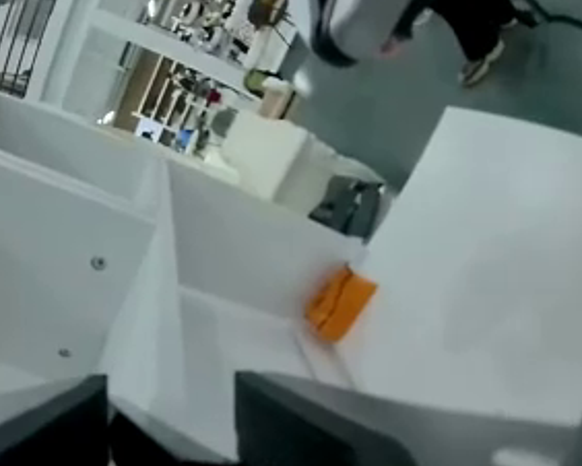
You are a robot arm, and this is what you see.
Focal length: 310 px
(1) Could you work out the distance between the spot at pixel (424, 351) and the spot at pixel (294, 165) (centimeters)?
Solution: About 87.9 centimeters.
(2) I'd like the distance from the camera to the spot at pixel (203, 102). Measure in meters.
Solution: Estimated at 4.972 meters.
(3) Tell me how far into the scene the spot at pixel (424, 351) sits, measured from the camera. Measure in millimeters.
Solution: About 554 millimeters from the camera.
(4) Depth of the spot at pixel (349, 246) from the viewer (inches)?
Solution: I'd say 29.0 inches.
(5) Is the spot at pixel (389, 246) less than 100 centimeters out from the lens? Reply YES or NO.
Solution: YES
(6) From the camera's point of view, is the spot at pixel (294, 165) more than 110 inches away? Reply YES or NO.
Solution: NO
